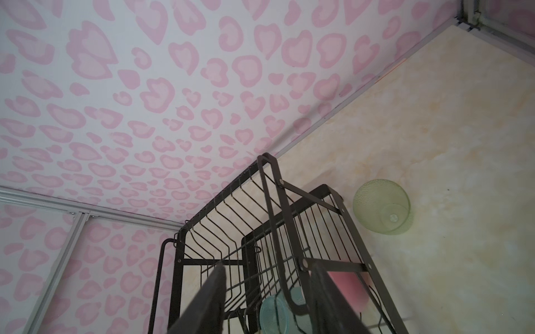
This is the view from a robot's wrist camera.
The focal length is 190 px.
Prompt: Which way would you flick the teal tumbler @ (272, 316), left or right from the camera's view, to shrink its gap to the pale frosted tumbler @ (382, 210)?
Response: right

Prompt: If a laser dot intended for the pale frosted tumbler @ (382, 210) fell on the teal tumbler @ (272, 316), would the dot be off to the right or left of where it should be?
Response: left

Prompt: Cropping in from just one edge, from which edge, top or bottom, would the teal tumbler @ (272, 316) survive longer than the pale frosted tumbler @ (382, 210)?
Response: top

